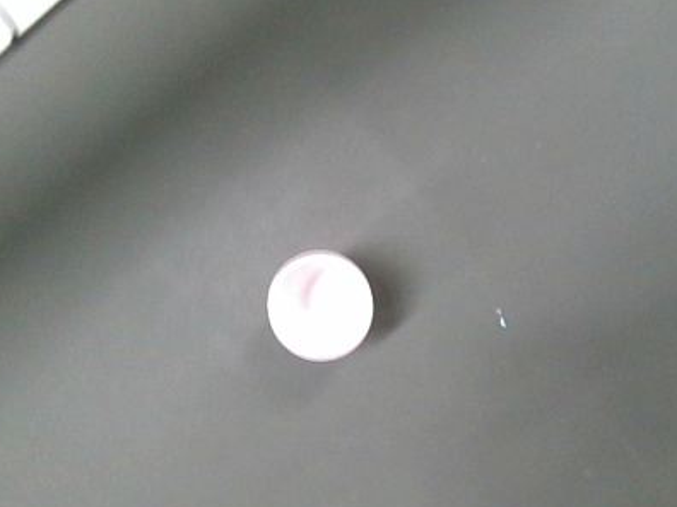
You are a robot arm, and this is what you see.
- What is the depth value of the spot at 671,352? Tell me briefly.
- Looks like 0.535 m.
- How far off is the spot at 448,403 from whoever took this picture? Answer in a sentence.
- It's 0.556 m away.
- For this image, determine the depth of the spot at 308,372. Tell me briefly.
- Roughly 0.569 m.
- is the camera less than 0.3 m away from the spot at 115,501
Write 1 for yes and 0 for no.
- 0
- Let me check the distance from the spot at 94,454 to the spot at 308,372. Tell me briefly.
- approx 0.201 m
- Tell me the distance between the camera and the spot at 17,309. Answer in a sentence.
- That's 0.593 m.
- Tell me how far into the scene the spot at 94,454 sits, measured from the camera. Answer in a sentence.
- The depth is 0.588 m.
